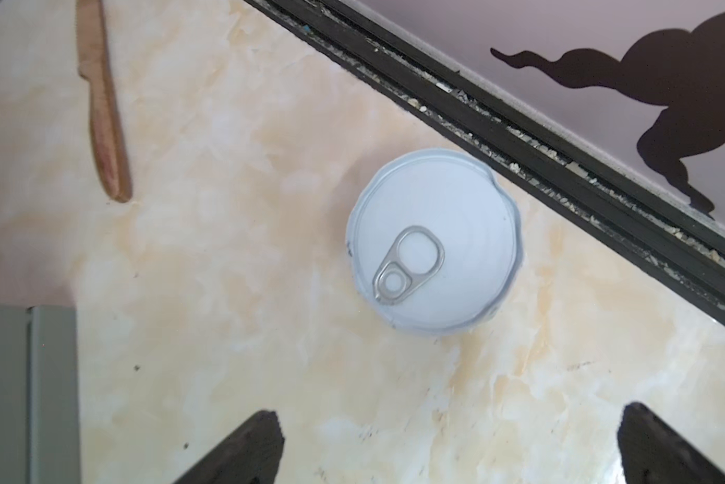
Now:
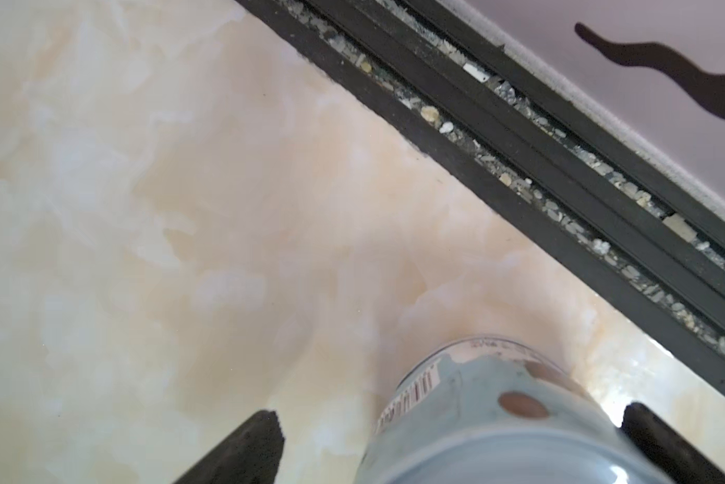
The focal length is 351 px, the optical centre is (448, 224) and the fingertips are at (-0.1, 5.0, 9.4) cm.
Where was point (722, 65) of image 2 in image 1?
[555, 56]
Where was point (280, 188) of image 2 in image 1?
[330, 131]
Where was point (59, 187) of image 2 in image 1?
[213, 136]
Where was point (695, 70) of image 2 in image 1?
[545, 61]
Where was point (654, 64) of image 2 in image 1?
[530, 63]
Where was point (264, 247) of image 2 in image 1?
[319, 160]
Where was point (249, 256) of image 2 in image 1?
[311, 165]
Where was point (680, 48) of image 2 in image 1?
[537, 51]
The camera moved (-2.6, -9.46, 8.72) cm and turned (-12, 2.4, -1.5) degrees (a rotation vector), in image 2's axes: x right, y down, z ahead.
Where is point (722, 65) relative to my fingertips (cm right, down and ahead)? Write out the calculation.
In image 1: (555, 56)
Lens distortion: small
Without the rotation = (555, 56) rotated by (12, -2.4, 1.5) degrees = (558, -40)
Disparity in x = 558 - 722 = -164 px
Pixels from centre = 558 - 448 = 110 px
Depth = (focal length * move right - pixels from centre * move ahead) / disparity = (351 * (-2.6) - 110 * 8.72) / (-164) = (-912.6 - 959.2) / (-164) = -1871.8 / (-164) = 11.4 cm
Right of the camera ~ 8.9 cm
Down from the camera ~ -4.8 cm
Offset = (right, down, depth) - fingertips = (8.9, -4.8, 11.4) - (-0.1, 5.0, 9.4) = (9.0, -9.8, 2.0) cm
If I closed now, would that point be between the fingertips? no
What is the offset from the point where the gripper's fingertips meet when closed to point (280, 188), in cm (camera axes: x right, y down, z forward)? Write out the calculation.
In image 1: (330, 131)
Lens distortion: small
Without the rotation = (330, 131) rotated by (12, -2.4, 1.5) degrees = (306, 40)
Disparity in y = 40 - 188 = -148 px
Pixels from centre = 40 - 224 = -184 px
Depth = (focal length * move down - pixels from centre * move ahead) / disparity = (351 * (-9.46) - (-184) * 8.72) / (-148) = (-3320.46 - (-1604.48)) / (-148) = -1715.98 / (-148) = 11.6 cm
Right of the camera = (x - centre x) * depth / focal length = (280 - 448) * 11.6 / 351 = -5.6 cm
Down from the camera = (y - centre y) * depth / focal length = (188 - 224) * 11.6 / 351 = -1.2 cm
Offset = (right, down, depth) - fingertips = (-5.6, -1.2, 11.6) - (-0.1, 5.0, 9.4) = (-5.5, -6.2, 2.2) cm
If I closed now, would that point be between the fingertips? no
